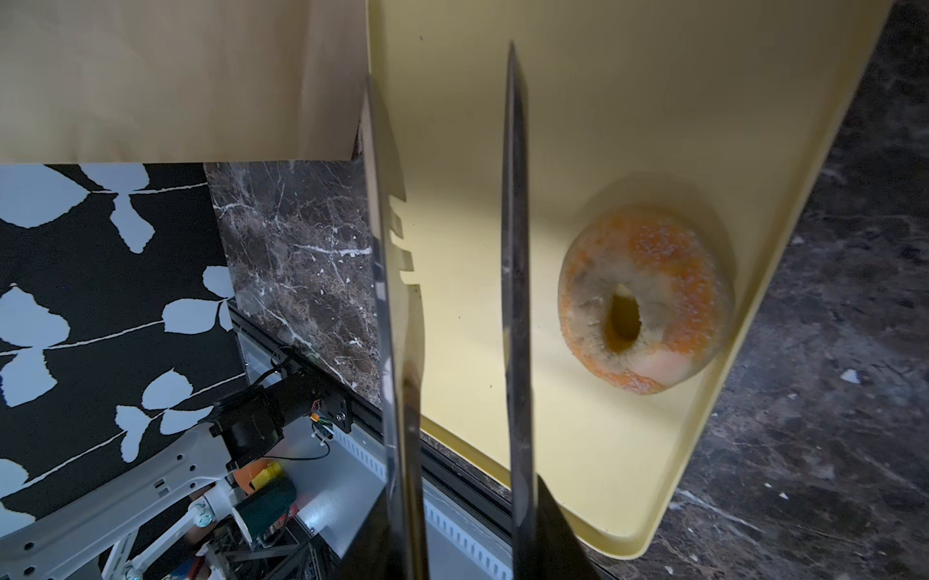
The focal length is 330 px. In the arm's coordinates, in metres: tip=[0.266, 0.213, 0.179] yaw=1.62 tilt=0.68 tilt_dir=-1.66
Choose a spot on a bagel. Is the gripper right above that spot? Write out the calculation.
Bagel: pixel (647, 301)
Where the gripper would land: (602, 324)
Gap right in the picture ≈ 0.020 m
Gap up in the picture ≈ 0.019 m
Picture right, in the arm's axes = (cos(yaw), sin(yaw)) = (cos(1.62), sin(1.62)) = (-0.049, 0.999)
Picture up, in the arm's axes = (-sin(yaw), cos(yaw)) = (-0.999, -0.049)
Move = gap right × picture right + gap up × picture up = 0.020 × (-0.049, 0.999) + 0.019 × (-0.999, -0.049) = (-0.020, 0.019) m
New position = tip + move = (0.266, 0.213) + (-0.020, 0.019) = (0.246, 0.232) m
Length of the move = √((-0.020)² + 0.019²) = 0.028 m
Lined up (within 0.02 m)? 0.028 ≥ 0.02, so no
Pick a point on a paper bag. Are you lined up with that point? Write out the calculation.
Paper bag: pixel (176, 76)
Where the gripper would land: (602, 324)
Gap right in the picture ≈ -0.232 m
Gap up in the picture ≈ 0.127 m
Picture right, in the arm's axes = (cos(yaw), sin(yaw)) = (cos(1.62), sin(1.62)) = (-0.049, 0.999)
Picture up, in the arm's axes = (-sin(yaw), cos(yaw)) = (-0.999, -0.049)
Move = gap right × picture right + gap up × picture up = -0.232 × (-0.049, 0.999) + 0.127 × (-0.999, -0.049) = (-0.116, -0.238) m
New position = tip + move = (0.266, 0.213) + (-0.116, -0.238) = (0.150, -0.025) m
Length of the move = √((-0.116)² + (-0.238)²) = 0.265 m
Lined up (within 0.02 m)? 0.265 ≥ 0.02, so no
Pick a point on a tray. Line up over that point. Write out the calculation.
Tray: pixel (576, 126)
Where the gripper would land: (602, 324)
Gap right in the picture ≈ -0.038 m
Gap up in the picture ≈ 0.100 m
Picture right, in the arm's axes = (cos(yaw), sin(yaw)) = (cos(1.62), sin(1.62)) = (-0.049, 0.999)
Picture up, in the arm's axes = (-sin(yaw), cos(yaw)) = (-0.999, -0.049)
Move = gap right × picture right + gap up × picture up = -0.038 × (-0.049, 0.999) + 0.100 × (-0.999, -0.049) = (-0.098, -0.043) m
New position = tip + move = (0.266, 0.213) + (-0.098, -0.043) = (0.168, 0.170) m
Length of the move = √((-0.098)² + (-0.043)²) = 0.107 m
Lined up already (within 0.02 m)? 0.107 ≥ 0.02, so no
